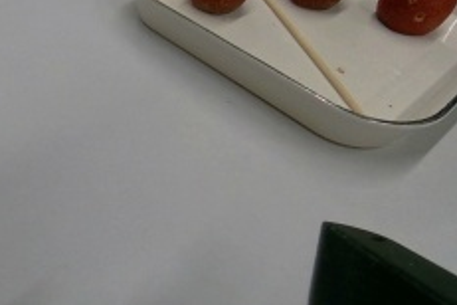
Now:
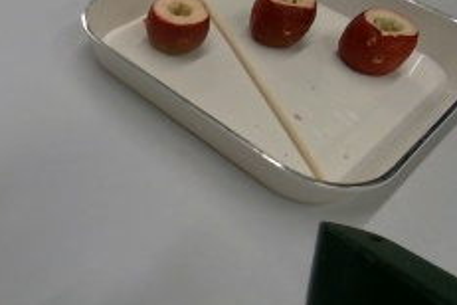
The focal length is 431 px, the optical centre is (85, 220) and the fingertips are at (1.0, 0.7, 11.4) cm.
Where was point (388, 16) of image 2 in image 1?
out of view
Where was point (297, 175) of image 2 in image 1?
[351, 113]
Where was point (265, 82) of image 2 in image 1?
[307, 39]
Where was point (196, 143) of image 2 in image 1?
[244, 92]
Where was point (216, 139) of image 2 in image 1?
[265, 87]
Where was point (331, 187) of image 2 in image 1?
[386, 124]
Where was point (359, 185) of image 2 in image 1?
[412, 123]
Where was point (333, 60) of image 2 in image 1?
[371, 21]
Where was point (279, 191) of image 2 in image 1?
[330, 134]
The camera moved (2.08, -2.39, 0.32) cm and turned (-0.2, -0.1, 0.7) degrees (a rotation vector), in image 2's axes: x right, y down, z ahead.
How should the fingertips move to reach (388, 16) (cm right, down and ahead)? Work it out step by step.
Same point in image 1: out of view, so can't triangulate
Estimated depth: about 20.2 cm
Right of the camera: about 14.4 cm
Down from the camera: about -9.6 cm
From the fingertips = (right, down, depth) - fingertips = (14.4, -9.6, 20.2) - (1.0, 0.7, 11.4) = (13.4, -10.3, 8.8) cm
Would closing now pinch that exact spot? no
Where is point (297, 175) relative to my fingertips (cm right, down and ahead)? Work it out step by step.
Same point in image 1: (351, 113)
Lens distortion: small
Corrected for the turn = (351, 113) rotated by (0.2, 0.1, -0.7) degrees = (351, 108)
Shift in y = 108 - 175 = -67 px
Pixels from centre = 108 - 220 = -112 px
Depth = (focal length * move down - pixels from centre * move ahead) / shift = (431 * (-2.39) - (-112) * 0.32) / (-67) = (-1030.09 - (-35.84)) / (-67) = -994.25 / (-67) = 14.8 cm
Right of the camera = (x - centre x) * depth / focal length = (297 - 85) * 14.8 / 431 = 7.3 cm
Down from the camera = (y - centre y) * depth / focal length = (175 - 220) * 14.8 / 431 = -1.5 cm
From the fingertips = (right, down, depth) - fingertips = (7.3, -1.5, 14.8) - (1.0, 0.7, 11.4) = (6.3, -2.2, 3.4) cm
Would closing now pinch that exact spot? no
